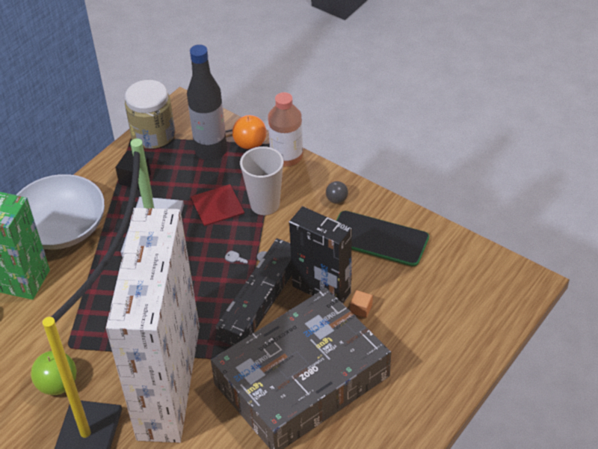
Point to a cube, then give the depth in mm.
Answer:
[361,304], 1720 mm

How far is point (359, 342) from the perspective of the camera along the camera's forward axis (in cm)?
162.5

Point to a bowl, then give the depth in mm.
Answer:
(64, 209), 1910 mm

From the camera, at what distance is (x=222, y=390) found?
64.55 inches

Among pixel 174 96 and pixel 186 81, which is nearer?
pixel 174 96

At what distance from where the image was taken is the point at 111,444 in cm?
158.7

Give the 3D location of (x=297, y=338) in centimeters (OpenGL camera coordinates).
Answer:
(-0.3, -17.1, -163.3)

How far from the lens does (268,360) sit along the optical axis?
63.32 inches

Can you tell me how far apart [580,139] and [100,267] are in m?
1.992

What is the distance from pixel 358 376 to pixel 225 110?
27.24 inches

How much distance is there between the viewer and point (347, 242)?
65.42 inches

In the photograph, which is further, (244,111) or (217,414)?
(244,111)

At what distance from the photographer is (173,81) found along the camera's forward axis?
3431 mm

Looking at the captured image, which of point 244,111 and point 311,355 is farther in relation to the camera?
point 244,111

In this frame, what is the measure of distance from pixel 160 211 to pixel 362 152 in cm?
172.2

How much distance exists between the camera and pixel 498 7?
3.634 metres

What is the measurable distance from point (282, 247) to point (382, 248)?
0.169m

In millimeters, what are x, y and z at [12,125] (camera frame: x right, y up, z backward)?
(-566, 196, -2151)

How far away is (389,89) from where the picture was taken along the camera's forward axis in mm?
3376
